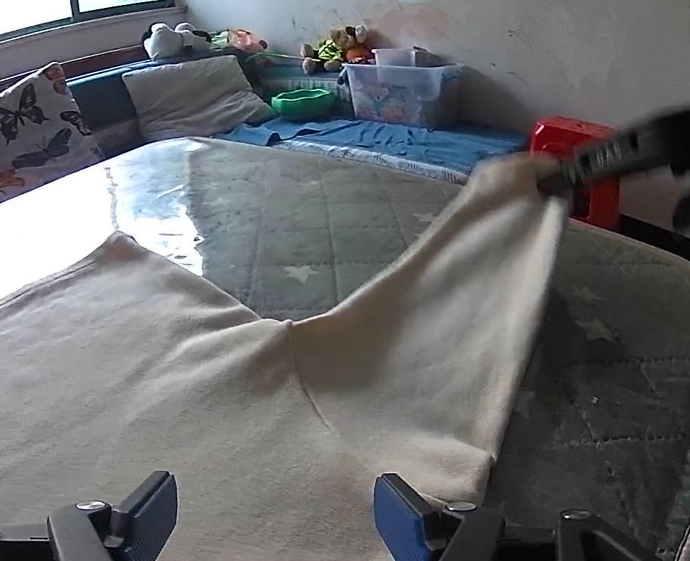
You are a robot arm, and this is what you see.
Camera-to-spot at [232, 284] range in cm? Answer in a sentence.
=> From the lens, the spot at [232, 284] is about 32.2 cm away.
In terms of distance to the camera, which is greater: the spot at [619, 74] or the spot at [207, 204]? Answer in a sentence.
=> Of the two, the spot at [619, 74] and the spot at [207, 204], the farther is the spot at [619, 74].
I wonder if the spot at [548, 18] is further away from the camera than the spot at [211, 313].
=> yes
